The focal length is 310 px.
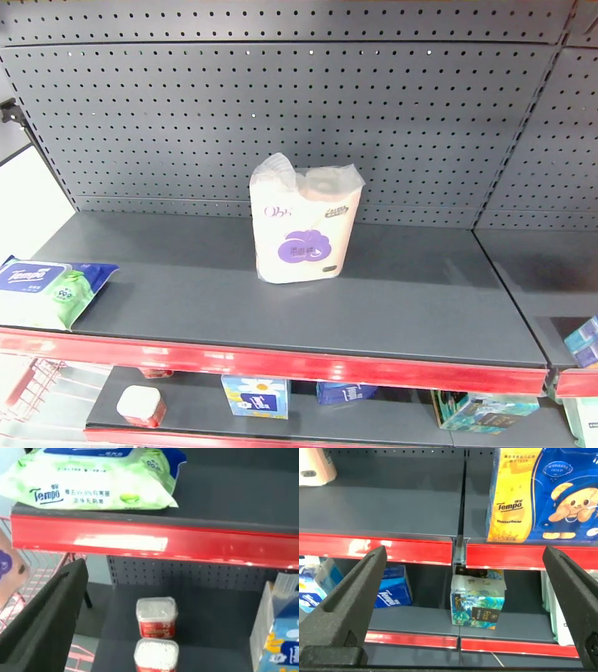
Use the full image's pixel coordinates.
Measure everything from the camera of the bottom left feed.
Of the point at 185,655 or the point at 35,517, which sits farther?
the point at 185,655

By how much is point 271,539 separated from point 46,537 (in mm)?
258

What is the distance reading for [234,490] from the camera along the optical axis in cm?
40.2

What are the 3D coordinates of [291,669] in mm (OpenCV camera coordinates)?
(297, 231, 607)

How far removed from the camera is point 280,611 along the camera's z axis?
51.7cm

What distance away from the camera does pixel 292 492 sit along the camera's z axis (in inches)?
15.62

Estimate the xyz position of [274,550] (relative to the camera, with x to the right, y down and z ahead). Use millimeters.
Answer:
(140, -11, 337)

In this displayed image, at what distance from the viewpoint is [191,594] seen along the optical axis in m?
0.822

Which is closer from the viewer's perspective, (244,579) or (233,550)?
(233,550)

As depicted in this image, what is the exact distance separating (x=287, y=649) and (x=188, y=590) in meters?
0.332

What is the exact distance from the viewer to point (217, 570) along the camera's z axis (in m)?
0.793

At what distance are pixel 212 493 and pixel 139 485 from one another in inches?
4.57

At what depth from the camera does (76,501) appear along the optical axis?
35.3 cm

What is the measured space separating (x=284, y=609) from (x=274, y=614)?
0.023 meters

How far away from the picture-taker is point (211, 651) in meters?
0.693

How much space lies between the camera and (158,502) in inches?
12.98

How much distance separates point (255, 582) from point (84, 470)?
23.37 inches

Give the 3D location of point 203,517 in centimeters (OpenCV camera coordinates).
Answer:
(6.2, -4.8, 35.5)

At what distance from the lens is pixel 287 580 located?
1.685 feet

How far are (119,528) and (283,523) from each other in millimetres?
188

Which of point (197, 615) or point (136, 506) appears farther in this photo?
point (197, 615)
